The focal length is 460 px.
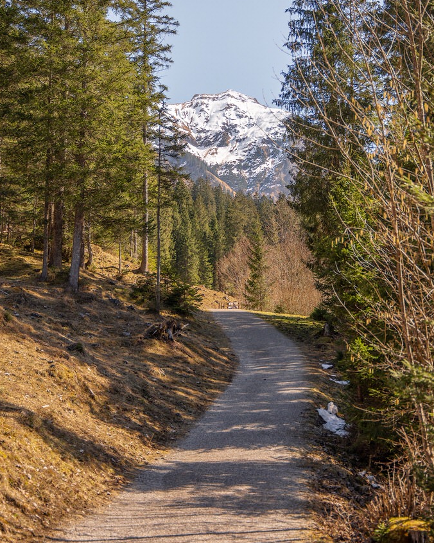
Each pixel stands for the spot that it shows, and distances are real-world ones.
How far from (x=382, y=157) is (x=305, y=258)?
39.0 m

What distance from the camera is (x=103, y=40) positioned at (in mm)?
16566

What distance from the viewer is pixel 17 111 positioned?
16.2 m

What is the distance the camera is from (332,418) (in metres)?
11.0

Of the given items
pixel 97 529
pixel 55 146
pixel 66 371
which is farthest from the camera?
pixel 55 146

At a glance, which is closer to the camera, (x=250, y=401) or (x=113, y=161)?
(x=250, y=401)

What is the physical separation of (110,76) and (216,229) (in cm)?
5261

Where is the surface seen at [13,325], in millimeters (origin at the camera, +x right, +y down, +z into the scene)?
(-4747, 1259, 10658)

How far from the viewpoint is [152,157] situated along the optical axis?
20.1 meters

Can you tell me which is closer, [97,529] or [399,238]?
[399,238]

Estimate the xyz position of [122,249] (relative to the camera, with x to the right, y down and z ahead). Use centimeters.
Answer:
(-839, -199, 4042)

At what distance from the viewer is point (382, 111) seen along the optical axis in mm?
4392

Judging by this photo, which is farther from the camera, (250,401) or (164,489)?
(250,401)

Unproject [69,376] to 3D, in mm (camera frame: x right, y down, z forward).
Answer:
(-3085, 2194, 9513)

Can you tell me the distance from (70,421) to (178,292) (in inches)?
446

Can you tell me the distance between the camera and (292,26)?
1868cm

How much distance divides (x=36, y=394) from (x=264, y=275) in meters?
34.9

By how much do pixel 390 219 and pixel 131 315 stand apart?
44.0ft

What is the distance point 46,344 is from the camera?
1061cm

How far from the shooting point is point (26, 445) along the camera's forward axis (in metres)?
6.65

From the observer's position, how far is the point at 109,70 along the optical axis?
55.1ft

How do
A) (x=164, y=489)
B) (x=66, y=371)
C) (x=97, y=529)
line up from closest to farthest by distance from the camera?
(x=97, y=529)
(x=164, y=489)
(x=66, y=371)

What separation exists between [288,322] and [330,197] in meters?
16.3
